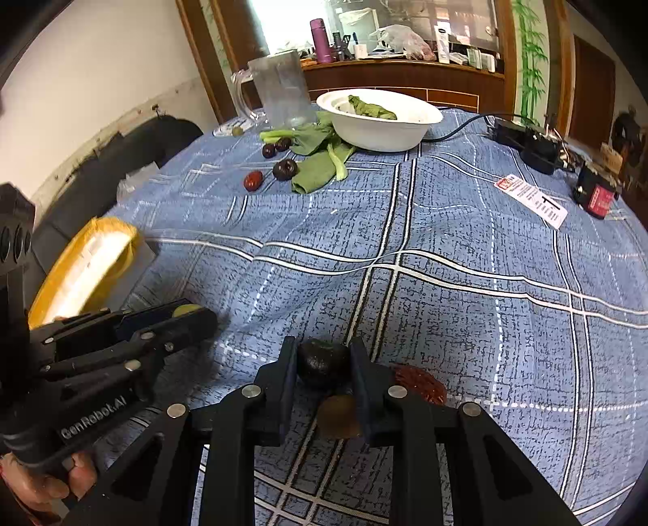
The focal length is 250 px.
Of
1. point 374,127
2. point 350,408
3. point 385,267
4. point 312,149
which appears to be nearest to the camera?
point 350,408

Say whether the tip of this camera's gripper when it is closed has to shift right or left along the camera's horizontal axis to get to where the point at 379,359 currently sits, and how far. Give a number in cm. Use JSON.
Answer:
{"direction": "right", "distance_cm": 3.0}

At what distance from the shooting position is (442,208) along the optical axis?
0.184m

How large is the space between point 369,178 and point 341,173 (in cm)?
3.0

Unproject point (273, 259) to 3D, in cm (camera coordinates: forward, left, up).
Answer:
(17.8, 3.4, 1.5)

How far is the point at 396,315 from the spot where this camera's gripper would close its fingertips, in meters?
0.046

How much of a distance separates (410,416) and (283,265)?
0.432 ft

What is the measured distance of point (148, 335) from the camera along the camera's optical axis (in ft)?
0.326

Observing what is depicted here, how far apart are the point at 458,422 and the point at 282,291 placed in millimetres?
126

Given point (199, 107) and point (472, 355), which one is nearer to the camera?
point (472, 355)

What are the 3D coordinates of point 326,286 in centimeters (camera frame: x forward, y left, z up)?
(15.5, -0.4, -0.4)

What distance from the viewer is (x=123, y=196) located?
582 mm

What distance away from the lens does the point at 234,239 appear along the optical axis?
203mm

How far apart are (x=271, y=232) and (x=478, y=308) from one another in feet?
0.534

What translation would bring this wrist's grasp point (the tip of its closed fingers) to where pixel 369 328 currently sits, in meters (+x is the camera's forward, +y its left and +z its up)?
(0.005, -0.026, 0.009)

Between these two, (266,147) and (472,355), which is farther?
(266,147)

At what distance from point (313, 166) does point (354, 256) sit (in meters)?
0.145

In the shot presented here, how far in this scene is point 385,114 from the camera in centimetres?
25.2

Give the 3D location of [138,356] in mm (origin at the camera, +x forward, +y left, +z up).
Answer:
(85, 80, -34)

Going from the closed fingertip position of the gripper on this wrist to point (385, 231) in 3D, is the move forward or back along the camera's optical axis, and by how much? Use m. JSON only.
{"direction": "forward", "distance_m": 0.047}

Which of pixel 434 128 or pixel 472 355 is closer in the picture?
pixel 472 355

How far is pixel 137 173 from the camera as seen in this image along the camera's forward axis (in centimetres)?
62.1

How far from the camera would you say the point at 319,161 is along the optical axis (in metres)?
0.263

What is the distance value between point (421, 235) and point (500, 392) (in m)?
0.119

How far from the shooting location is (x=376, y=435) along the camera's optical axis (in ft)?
0.212

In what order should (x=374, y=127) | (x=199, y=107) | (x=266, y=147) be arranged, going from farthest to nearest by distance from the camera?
1. (x=199, y=107)
2. (x=266, y=147)
3. (x=374, y=127)

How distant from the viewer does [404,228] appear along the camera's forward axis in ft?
0.573
